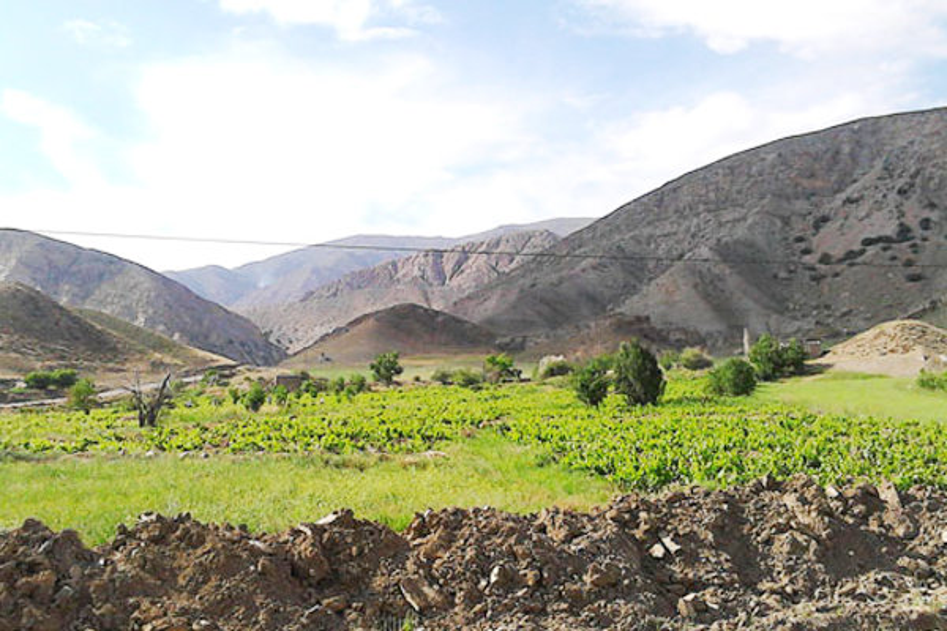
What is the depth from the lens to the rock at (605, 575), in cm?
544.1
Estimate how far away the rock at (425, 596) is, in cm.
525.8
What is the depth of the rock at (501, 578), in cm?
537.5
